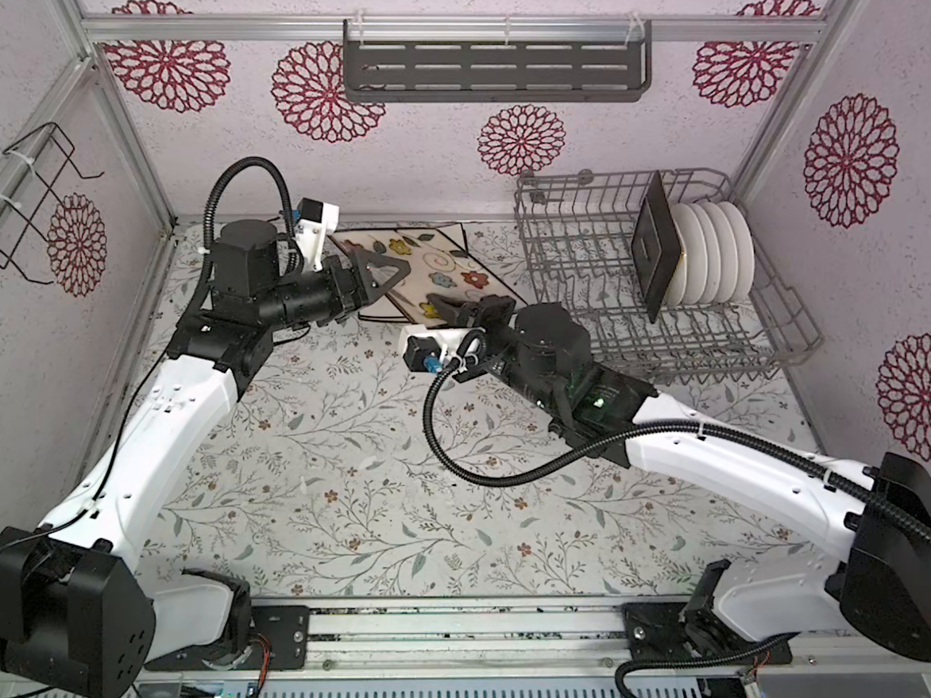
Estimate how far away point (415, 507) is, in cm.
85.9
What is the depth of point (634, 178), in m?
1.209
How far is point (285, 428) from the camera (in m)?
0.940
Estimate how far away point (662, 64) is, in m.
1.023
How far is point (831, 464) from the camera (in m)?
0.459
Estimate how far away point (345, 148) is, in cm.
115.4
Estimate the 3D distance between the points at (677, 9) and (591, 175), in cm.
34.9
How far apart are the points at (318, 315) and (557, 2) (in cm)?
64.3
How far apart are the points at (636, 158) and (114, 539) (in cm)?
108.0
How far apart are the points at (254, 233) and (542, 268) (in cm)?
68.9
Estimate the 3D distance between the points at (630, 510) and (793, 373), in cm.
43.7
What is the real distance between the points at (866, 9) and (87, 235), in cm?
129.1
